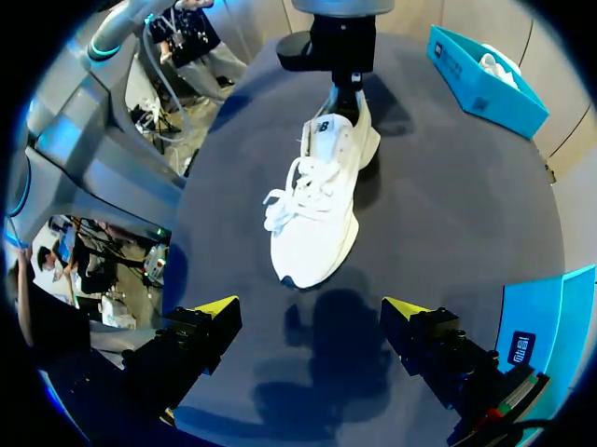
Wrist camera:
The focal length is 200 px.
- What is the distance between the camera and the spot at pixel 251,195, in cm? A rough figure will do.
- 33 cm
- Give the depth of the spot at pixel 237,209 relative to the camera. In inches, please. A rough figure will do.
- 13 in
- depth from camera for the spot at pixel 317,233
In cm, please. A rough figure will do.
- 22 cm
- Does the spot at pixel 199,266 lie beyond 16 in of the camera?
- no
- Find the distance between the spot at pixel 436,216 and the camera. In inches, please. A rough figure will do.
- 10 in
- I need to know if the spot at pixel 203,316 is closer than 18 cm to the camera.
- yes
